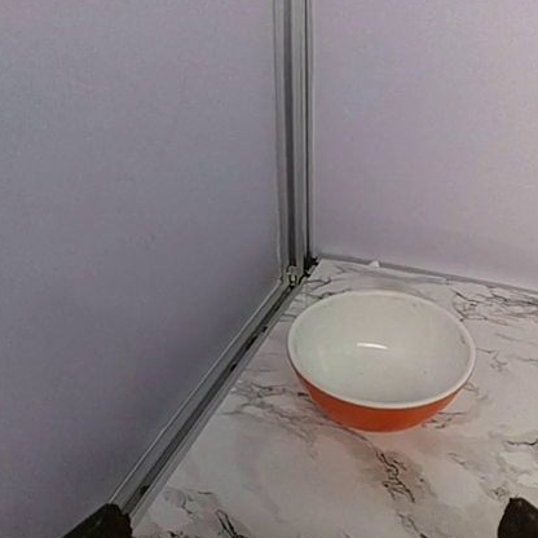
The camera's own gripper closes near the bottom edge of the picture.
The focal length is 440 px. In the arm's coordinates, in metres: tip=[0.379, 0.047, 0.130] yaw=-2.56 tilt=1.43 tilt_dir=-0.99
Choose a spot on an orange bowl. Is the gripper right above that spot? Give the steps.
Orange bowl: at (380, 357)
Spot straight below the gripper: below the image
Error right in the image ≈ 0.049 m
Error up in the image ≈ 0.187 m
Image right, in the arm's axes = (cos(yaw), sin(yaw)) = (cos(-2.56), sin(-2.56)) = (-0.836, -0.549)
Image up, in the arm's axes = (-sin(yaw), cos(yaw)) = (0.549, -0.836)
Move = error right × image right + error up × image up = 0.049 × (-0.836, -0.549) + 0.187 × (0.549, -0.836) = (0.062, -0.183) m
Target = tip + move = (0.379, 0.047) + (0.062, -0.183) = (0.441, -0.136) m
Length of the move = √(0.062² + (-0.183)²) = 0.193 m
Lined up (within 0.02 m)? 0.193 ≥ 0.02, so no
